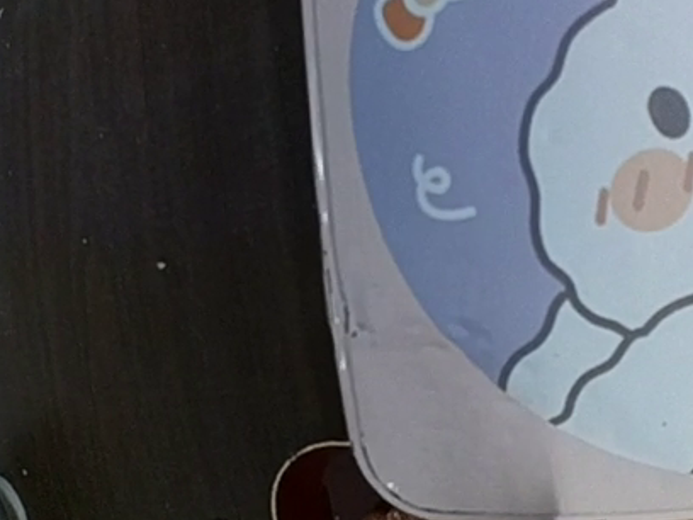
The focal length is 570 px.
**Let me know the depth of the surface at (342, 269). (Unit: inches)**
4.5 inches

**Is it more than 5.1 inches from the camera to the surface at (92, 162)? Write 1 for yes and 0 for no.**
1

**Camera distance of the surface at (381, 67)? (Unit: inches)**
4.4 inches

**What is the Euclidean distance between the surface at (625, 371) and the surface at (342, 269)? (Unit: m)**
0.058 metres

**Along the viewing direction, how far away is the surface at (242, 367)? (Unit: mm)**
213 millimetres

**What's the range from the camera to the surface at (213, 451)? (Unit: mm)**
222 millimetres

